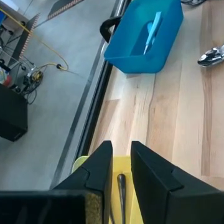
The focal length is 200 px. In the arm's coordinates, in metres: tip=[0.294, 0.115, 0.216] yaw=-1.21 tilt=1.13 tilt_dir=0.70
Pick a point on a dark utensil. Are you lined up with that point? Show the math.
Dark utensil: at (121, 190)
Spot straight below the gripper: (216, 218)
Error right in the image ≈ -0.133 m
Error up in the image ≈ 0.059 m
Image right, in the arm's axes = (cos(yaw), sin(yaw)) = (cos(-1.21), sin(-1.21)) = (0.353, -0.936)
Image up, in the arm's axes = (-sin(yaw), cos(yaw)) = (0.936, 0.353)
Move = error right * image right + error up * image up = -0.133 * (0.353, -0.936) + 0.059 * (0.936, 0.353) = (0.008, 0.145) m
Goal = tip + move = (0.294, 0.115) + (0.008, 0.145) = (0.302, 0.260) m
Length of the move = sqrt(0.008^2 + 0.145^2) = 0.145 m
Lined up (within 0.02 m)? 0.145 >= 0.02, so no
